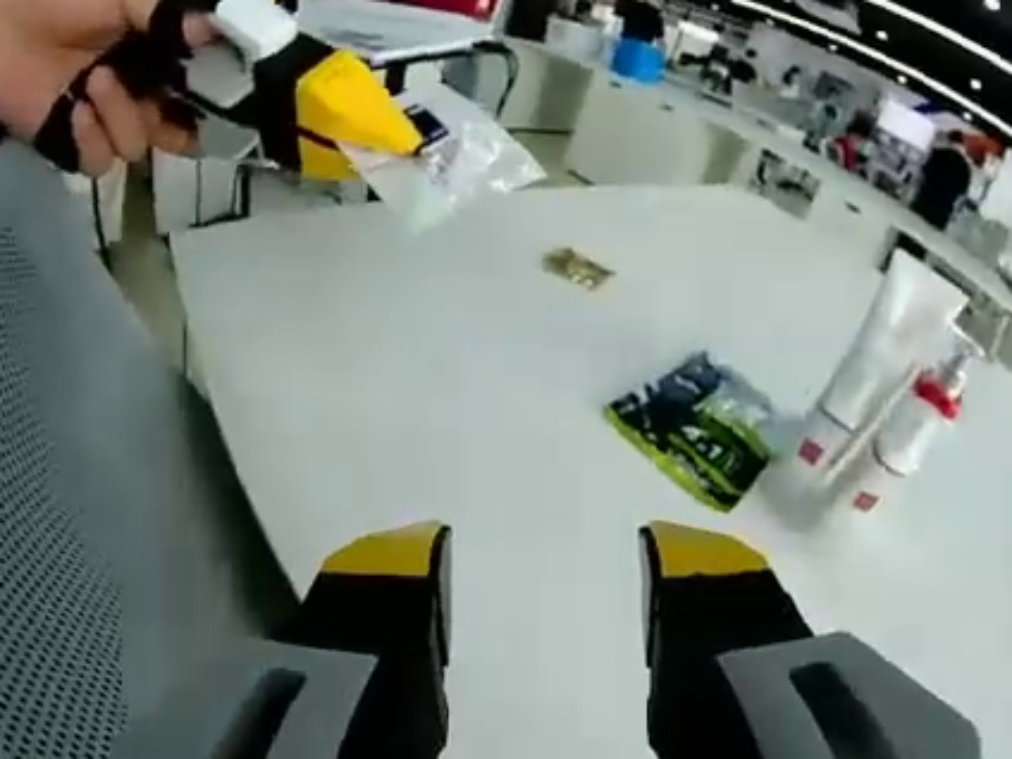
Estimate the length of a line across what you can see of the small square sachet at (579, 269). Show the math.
Physical size ~ 7.1 cm
Opposite edges: (544, 253), (605, 281)
Size in pixels = sqrt((605 - 544)**2 + (281 - 253)**2) = 67 px
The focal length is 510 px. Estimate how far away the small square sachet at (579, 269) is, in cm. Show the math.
Depth = focal length * physical size / size in pixels = 510 * 7.1 / 67 = 54.0 cm
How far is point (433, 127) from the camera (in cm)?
17.5
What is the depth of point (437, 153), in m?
0.171
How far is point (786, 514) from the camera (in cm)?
30.6
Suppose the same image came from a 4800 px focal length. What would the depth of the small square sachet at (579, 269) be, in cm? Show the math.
Depth = focal length * physical size / size in pixels = 4800 * 7.1 / 67 = 508.7 cm
